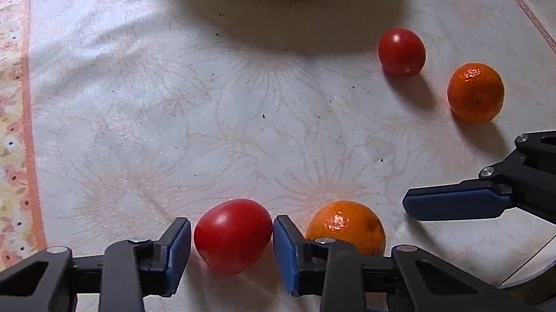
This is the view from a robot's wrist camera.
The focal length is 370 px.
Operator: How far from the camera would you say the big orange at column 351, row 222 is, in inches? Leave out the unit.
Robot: 5.9
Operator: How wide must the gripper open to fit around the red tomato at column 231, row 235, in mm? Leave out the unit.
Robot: 34
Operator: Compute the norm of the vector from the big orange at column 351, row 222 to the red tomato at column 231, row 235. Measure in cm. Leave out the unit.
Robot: 5.0
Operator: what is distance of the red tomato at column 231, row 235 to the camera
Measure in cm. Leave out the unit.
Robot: 15.0
